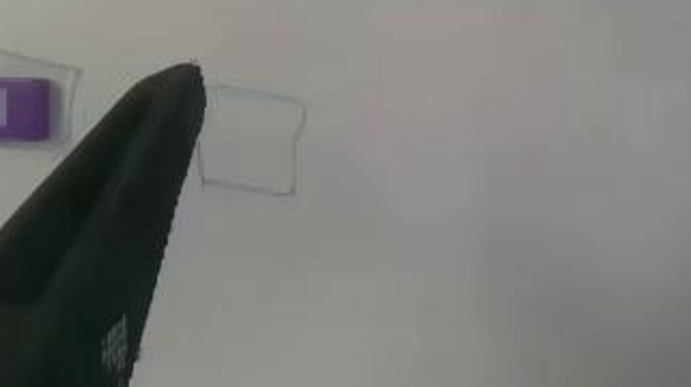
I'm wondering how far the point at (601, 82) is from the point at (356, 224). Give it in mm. The distance is about 143 mm.
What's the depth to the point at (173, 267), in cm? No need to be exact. The depth is 36 cm.
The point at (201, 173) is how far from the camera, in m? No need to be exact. About 0.35 m from the camera.
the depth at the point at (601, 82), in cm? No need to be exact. It's 34 cm away.
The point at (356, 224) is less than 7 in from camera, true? No.
